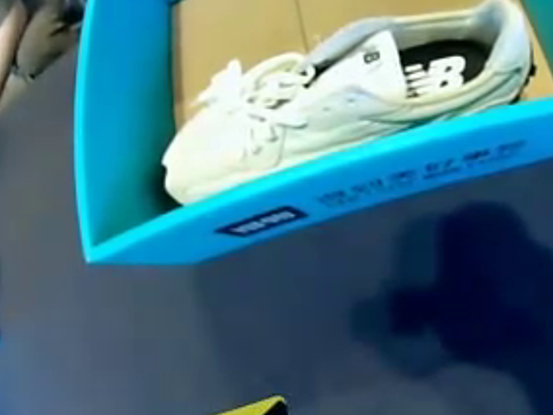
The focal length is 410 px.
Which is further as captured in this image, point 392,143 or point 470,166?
point 470,166

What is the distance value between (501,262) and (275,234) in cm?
18.7

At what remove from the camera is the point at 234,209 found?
23.3cm

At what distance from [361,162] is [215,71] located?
0.249m

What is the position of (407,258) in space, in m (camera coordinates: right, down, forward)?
(0.105, 0.040, 0.314)

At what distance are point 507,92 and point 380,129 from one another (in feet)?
0.286

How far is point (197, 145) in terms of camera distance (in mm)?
310

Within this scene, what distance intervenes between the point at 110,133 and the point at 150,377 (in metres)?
0.235

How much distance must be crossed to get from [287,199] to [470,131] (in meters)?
0.110

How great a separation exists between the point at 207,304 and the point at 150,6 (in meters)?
0.306

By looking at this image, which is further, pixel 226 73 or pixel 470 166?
pixel 226 73

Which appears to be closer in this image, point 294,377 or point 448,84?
point 448,84

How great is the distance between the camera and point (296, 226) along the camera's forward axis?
1.102ft

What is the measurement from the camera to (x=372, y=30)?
24.7 cm

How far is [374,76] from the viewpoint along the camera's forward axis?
0.237 metres

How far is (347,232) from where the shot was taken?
13.13 inches

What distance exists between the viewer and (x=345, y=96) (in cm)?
22.7

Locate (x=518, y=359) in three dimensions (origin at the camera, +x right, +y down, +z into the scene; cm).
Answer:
(18.9, 12.4, 27.1)

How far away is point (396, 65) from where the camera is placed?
0.228m

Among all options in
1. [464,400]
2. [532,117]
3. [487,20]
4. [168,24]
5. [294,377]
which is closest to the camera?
[532,117]

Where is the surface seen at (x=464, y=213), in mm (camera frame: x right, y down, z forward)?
(149, 3, 303)

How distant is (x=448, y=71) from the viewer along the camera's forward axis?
0.275m

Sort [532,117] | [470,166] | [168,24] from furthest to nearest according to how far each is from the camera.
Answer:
1. [168,24]
2. [470,166]
3. [532,117]
